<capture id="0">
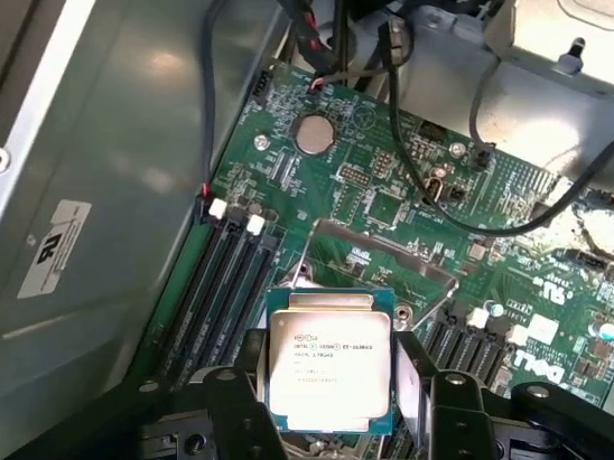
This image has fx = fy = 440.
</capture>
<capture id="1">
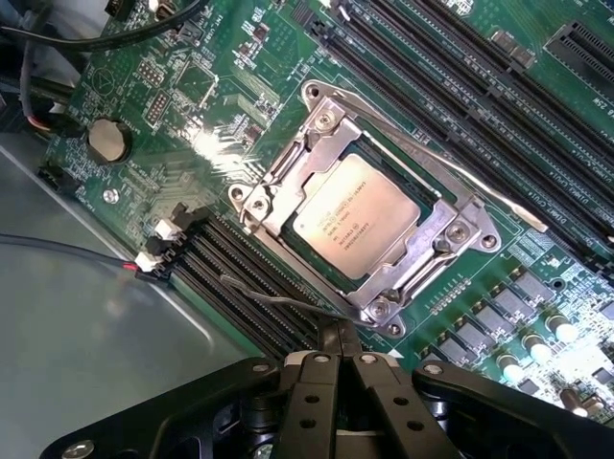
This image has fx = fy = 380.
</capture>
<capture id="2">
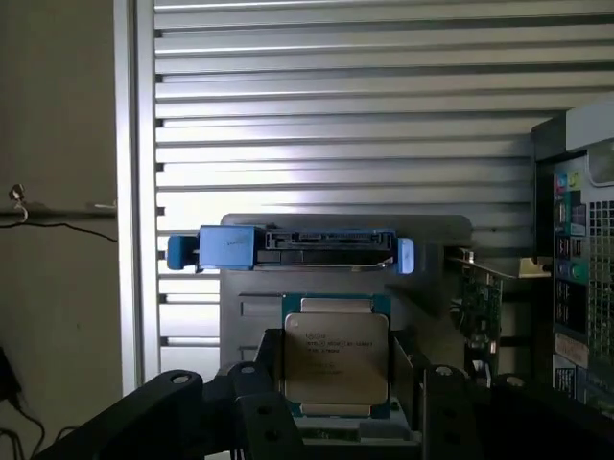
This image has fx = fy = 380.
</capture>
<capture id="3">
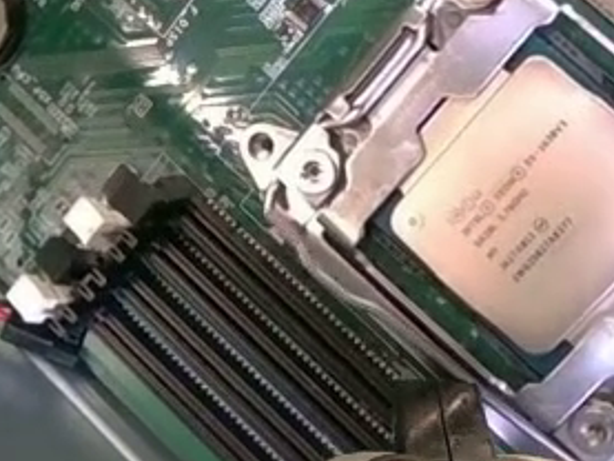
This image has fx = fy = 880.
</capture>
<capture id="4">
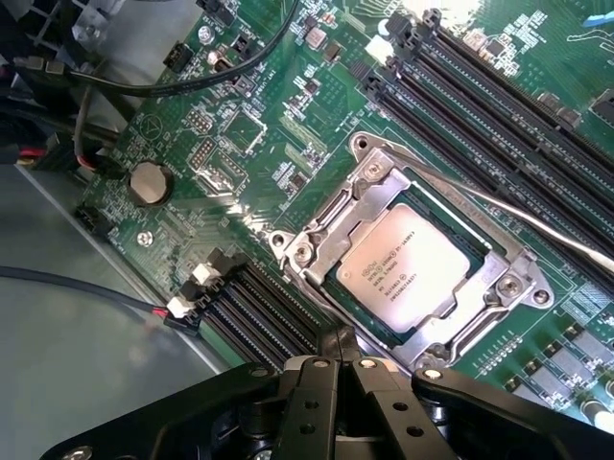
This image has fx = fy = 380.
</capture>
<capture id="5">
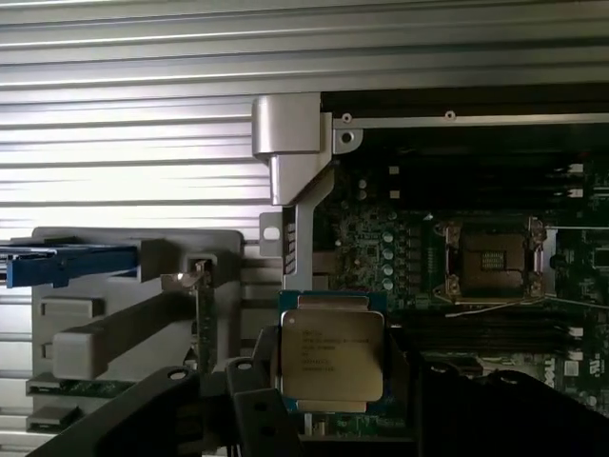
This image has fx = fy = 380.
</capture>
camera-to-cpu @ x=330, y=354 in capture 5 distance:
13.8 cm
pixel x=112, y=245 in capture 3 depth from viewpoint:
17.2 cm
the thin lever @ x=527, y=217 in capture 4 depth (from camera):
14.2 cm
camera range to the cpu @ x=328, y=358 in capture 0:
14.2 cm
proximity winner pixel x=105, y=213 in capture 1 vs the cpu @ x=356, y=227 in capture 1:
the cpu @ x=356, y=227 in capture 1
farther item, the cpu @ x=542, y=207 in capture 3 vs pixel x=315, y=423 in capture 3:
pixel x=315, y=423 in capture 3
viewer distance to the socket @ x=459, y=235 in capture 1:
15.0 cm
